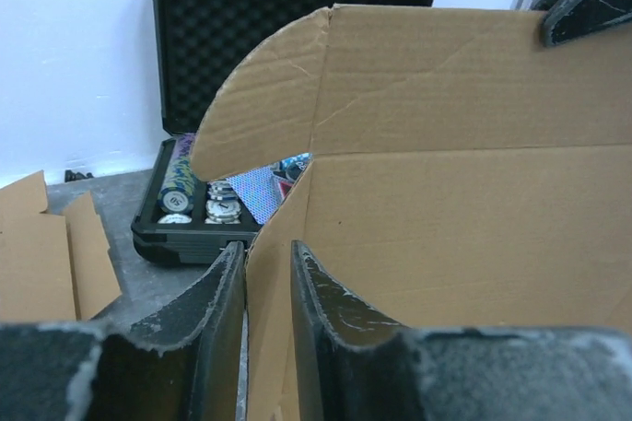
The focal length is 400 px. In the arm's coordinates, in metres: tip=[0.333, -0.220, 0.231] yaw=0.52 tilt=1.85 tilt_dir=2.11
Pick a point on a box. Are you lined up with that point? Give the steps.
Box: pixel (471, 204)
Going straight down, the gripper lands at: (266, 258)
Gap right in the picture ≈ 0.097 m
Gap up in the picture ≈ 0.040 m
Picture right, in the arm's axes = (cos(yaw), sin(yaw)) = (cos(0.52), sin(0.52)) = (0.868, 0.497)
Picture up, in the arm's axes = (-sin(yaw), cos(yaw)) = (-0.497, 0.868)
Move = gap right × picture right + gap up × picture up = 0.097 × (0.868, 0.497) + 0.040 × (-0.497, 0.868) = (0.064, 0.083) m
New position = tip + move = (0.333, -0.220) + (0.064, 0.083) = (0.397, -0.137) m
Length of the move = √(0.064² + 0.083²) = 0.105 m
Lined up (within 0.02 m)? 0.105 ≥ 0.02, so no
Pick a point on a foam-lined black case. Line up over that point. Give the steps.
Foam-lined black case: pixel (218, 15)
Going straight down, the gripper lands at: (266, 258)
Gap right in the picture ≈ -0.062 m
Gap up in the picture ≈ 0.417 m
Picture right, in the arm's axes = (cos(yaw), sin(yaw)) = (cos(0.52), sin(0.52)) = (0.868, 0.497)
Picture up, in the arm's axes = (-sin(yaw), cos(yaw)) = (-0.497, 0.868)
Move = gap right × picture right + gap up × picture up = -0.062 × (0.868, 0.497) + 0.417 × (-0.497, 0.868) = (-0.261, 0.331) m
New position = tip + move = (0.333, -0.220) + (-0.261, 0.331) = (0.072, 0.111) m
Length of the move = √((-0.261)² + 0.331²) = 0.422 m
Lined up before moving (within 0.02 m)? 0.422 ≥ 0.02, so no
